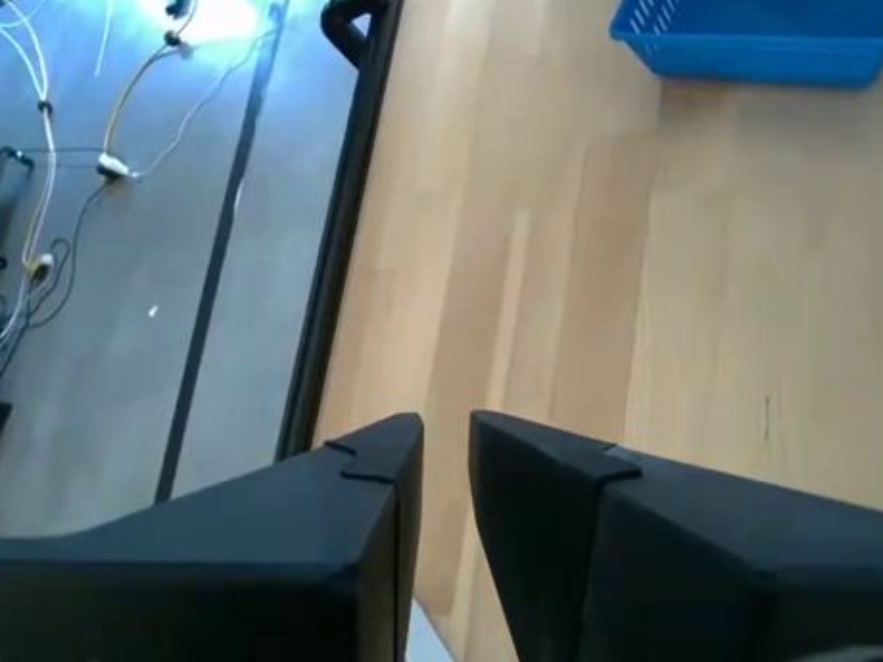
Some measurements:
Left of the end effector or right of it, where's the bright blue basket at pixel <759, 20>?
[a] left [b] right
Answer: b
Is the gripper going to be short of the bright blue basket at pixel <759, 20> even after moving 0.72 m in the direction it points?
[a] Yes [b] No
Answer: b
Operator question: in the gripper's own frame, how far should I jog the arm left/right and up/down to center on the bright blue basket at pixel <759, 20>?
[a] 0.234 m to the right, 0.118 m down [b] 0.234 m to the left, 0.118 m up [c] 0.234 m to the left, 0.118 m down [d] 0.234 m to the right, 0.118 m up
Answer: d
